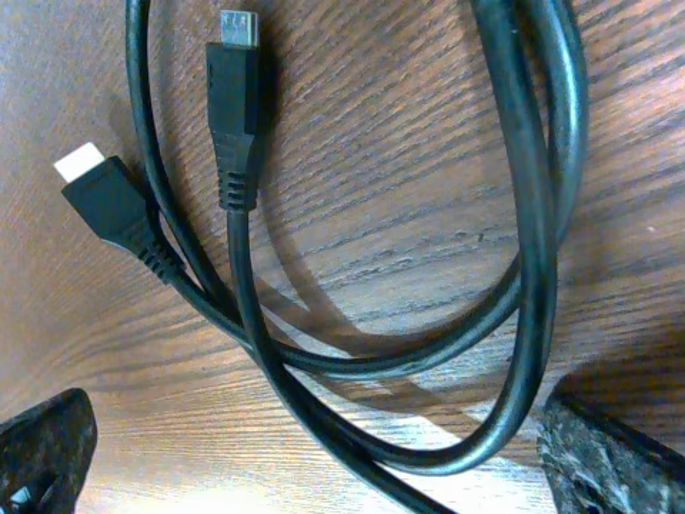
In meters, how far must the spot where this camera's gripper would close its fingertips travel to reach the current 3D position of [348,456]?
0.038

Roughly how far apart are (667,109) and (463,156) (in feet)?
0.105

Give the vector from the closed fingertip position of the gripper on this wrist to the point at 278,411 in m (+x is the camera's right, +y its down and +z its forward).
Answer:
(-0.017, 0.019, 0.064)

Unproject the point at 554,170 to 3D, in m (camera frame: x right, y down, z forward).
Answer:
(0.034, -0.014, 0.077)

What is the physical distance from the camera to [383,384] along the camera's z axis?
0.413 ft

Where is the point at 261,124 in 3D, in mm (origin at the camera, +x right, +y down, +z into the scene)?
(-20, -33, 115)

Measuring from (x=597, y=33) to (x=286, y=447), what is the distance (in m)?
0.151

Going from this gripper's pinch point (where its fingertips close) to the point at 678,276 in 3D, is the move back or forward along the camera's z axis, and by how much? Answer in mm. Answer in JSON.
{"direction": "back", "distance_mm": 17}

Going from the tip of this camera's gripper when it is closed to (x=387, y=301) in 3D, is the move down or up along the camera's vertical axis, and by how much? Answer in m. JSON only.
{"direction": "up", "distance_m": 0.023}

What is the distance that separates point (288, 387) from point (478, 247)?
2.72 inches

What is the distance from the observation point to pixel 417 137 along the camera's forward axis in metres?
0.094

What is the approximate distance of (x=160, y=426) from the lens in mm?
223

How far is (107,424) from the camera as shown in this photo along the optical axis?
10.53 inches

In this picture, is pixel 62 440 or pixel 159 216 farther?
pixel 159 216

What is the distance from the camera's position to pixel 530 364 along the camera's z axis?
8.8cm

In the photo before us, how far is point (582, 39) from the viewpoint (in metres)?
0.073

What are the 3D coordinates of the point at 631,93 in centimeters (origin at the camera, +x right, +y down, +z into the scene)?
(4.4, -2.5, 7.2)

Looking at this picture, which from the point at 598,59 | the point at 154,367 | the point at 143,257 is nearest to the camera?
the point at 598,59

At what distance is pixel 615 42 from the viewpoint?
7.1cm

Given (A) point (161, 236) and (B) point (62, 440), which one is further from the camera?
(A) point (161, 236)

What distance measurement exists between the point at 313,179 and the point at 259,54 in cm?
3.1

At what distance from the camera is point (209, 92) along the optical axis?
0.350 ft

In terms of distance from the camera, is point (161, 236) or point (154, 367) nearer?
point (161, 236)

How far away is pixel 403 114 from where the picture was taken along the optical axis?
94 mm

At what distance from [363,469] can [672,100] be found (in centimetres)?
10.7

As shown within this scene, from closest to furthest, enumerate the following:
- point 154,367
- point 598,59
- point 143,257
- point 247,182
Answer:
point 598,59, point 247,182, point 143,257, point 154,367

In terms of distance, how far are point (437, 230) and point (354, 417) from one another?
0.068 m
